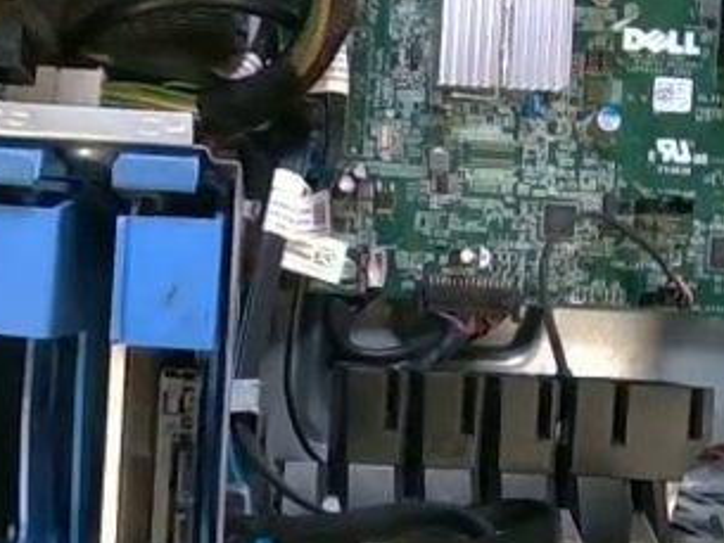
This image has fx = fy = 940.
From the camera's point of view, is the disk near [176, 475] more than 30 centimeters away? no
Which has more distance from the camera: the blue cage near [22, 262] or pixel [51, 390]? pixel [51, 390]
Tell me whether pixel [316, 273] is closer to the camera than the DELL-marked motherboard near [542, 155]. yes
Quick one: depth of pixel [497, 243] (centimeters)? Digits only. 33.7
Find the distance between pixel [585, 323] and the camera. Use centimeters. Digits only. 34.8
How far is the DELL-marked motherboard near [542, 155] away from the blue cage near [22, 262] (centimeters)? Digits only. 20.6
